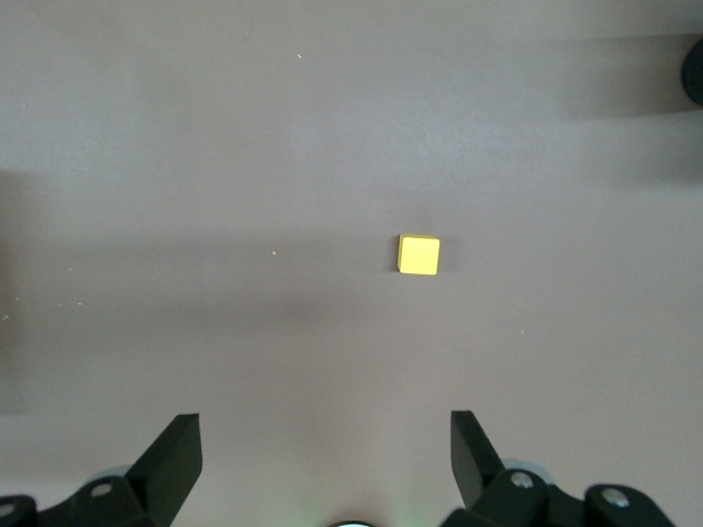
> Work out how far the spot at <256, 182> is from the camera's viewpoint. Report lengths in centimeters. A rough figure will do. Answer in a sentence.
The distance between the lens and the spot at <256, 182> is 61 centimeters.
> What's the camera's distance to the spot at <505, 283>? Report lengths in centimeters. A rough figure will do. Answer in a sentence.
Along the camera's viewing axis, the spot at <505, 283> is 62 centimeters out.
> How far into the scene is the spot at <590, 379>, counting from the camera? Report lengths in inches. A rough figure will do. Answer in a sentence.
Seen from the camera, the spot at <590, 379> lies at a depth of 26 inches.
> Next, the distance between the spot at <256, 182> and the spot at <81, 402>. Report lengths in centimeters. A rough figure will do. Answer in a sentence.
The actual distance between the spot at <256, 182> and the spot at <81, 402> is close to 46 centimeters.
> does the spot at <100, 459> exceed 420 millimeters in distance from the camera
yes
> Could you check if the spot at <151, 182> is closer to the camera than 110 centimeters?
yes
